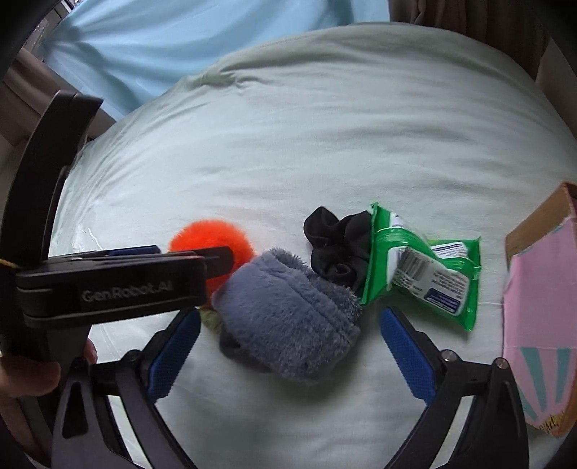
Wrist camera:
Looking at this photo, is the spot at pixel x=285, y=406 or the spot at pixel x=113, y=209 farther from where the picture was taken?

the spot at pixel x=113, y=209

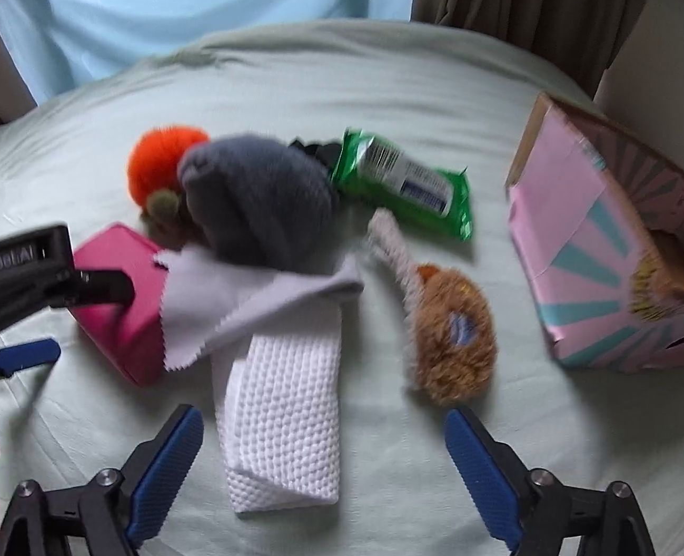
Looking at this photo, is the spot at pixel x=80, y=464 or the spot at pixel x=150, y=196 farther from where the picture was taken?

the spot at pixel x=150, y=196

